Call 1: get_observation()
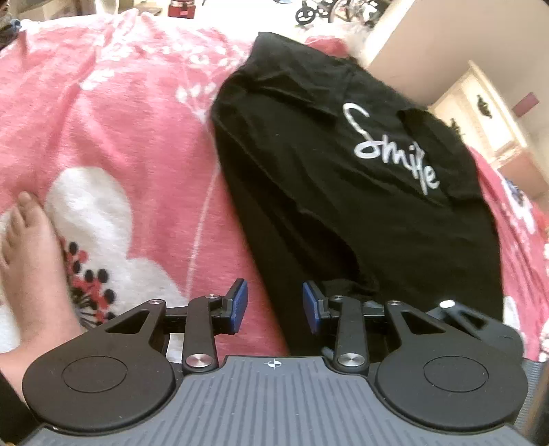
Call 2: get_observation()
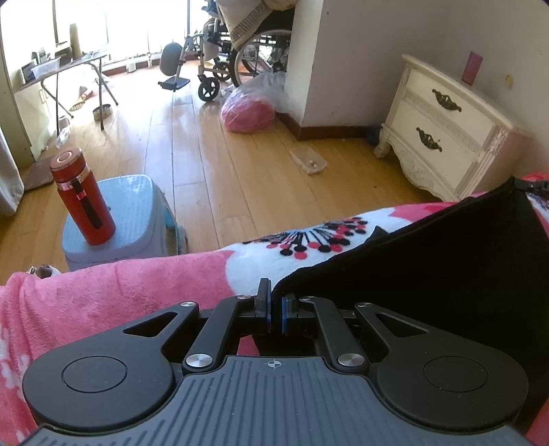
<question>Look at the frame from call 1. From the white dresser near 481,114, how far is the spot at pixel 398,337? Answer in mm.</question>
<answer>1143 millimetres</answer>
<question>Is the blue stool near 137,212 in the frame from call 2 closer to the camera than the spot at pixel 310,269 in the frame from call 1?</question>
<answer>no</answer>
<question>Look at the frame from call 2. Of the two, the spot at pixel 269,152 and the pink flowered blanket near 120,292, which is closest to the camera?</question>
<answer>the pink flowered blanket near 120,292</answer>
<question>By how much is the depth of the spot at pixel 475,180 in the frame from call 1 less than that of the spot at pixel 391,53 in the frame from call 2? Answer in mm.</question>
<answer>582 millimetres</answer>
